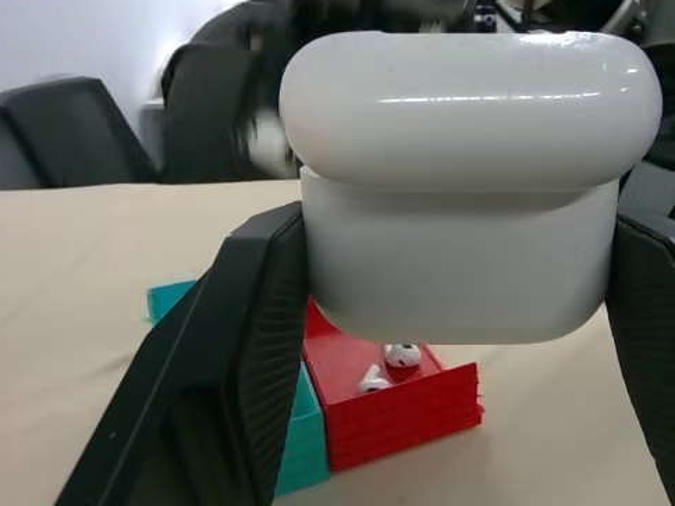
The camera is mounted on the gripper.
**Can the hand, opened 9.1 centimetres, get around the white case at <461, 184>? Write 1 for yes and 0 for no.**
1

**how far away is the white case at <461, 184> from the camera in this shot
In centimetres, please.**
7.9 centimetres

